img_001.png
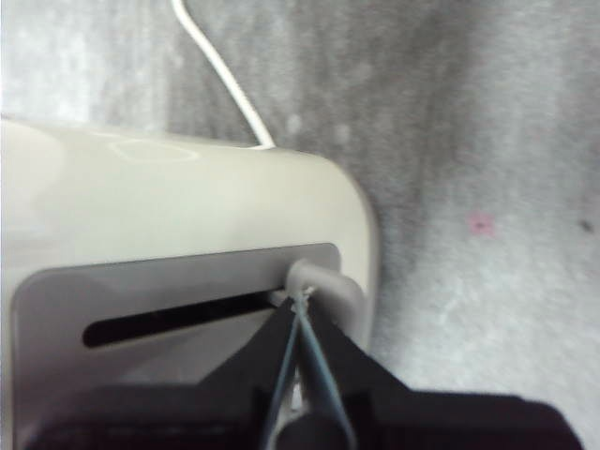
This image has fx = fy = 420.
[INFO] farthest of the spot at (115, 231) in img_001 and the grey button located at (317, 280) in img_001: the grey button located at (317, 280) in img_001
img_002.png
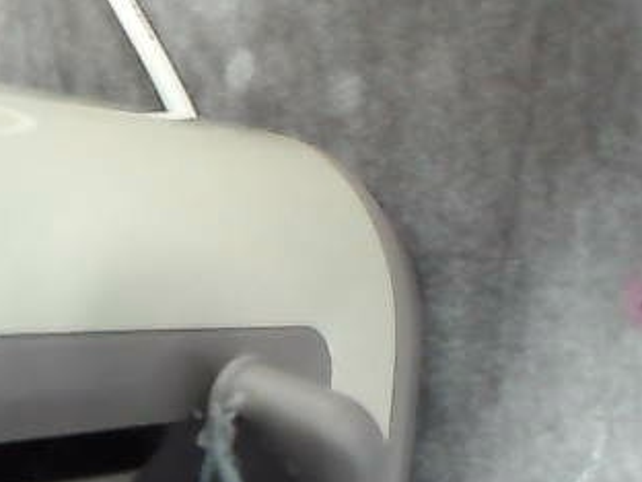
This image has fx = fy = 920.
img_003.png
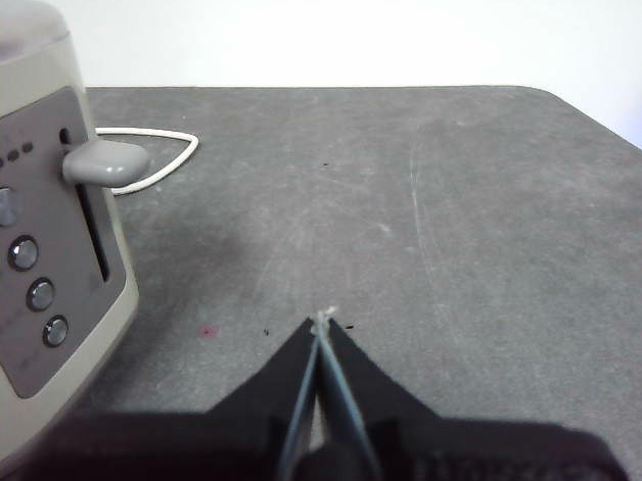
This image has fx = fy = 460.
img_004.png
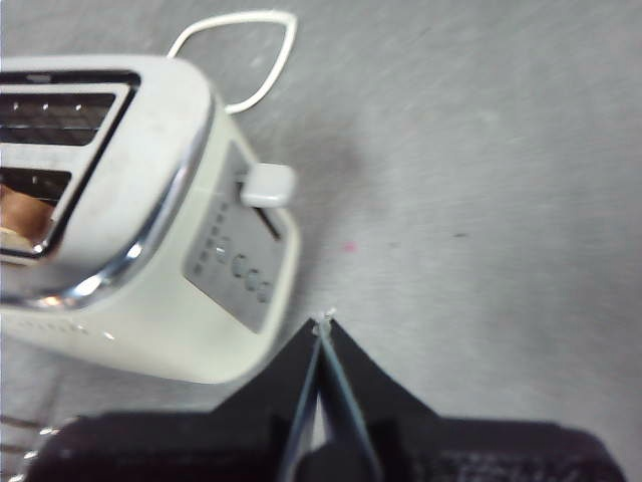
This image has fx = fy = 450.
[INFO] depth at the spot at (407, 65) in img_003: 0.71m
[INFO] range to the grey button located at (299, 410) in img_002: 0.14m
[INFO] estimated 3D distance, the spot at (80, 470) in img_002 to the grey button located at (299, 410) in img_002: 0.03m
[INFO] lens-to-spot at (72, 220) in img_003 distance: 0.20m
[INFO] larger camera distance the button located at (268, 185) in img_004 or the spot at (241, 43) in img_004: the spot at (241, 43) in img_004
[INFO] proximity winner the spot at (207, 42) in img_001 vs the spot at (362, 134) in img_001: the spot at (362, 134) in img_001
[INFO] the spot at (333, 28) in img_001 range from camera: 0.22m
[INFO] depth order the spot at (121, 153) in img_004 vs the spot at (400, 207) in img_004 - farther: the spot at (400, 207) in img_004
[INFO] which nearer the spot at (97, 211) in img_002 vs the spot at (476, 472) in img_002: the spot at (97, 211) in img_002
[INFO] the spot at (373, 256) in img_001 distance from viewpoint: 0.19m
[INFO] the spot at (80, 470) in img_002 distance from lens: 0.13m
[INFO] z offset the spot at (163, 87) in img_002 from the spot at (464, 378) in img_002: 0.06m
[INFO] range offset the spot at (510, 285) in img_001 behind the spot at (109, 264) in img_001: 0.06m
